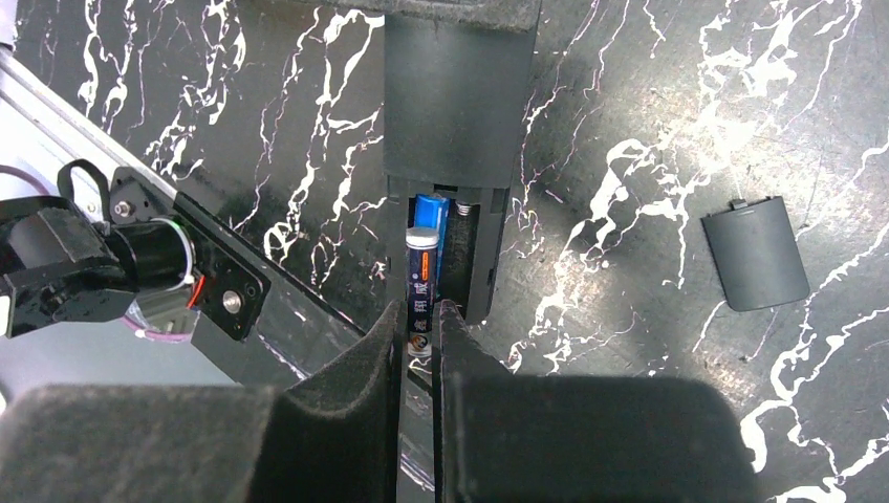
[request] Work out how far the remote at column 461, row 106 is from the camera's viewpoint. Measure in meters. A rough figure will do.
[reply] 0.12 meters
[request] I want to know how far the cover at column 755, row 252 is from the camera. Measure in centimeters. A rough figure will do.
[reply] 24 centimeters
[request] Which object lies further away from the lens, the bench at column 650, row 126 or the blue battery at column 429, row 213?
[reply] the bench
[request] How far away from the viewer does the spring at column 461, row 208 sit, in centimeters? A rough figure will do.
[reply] 14 centimeters
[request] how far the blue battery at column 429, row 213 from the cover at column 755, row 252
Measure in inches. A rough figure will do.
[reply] 8 inches
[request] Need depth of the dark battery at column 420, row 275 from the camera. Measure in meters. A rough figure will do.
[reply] 0.14 meters
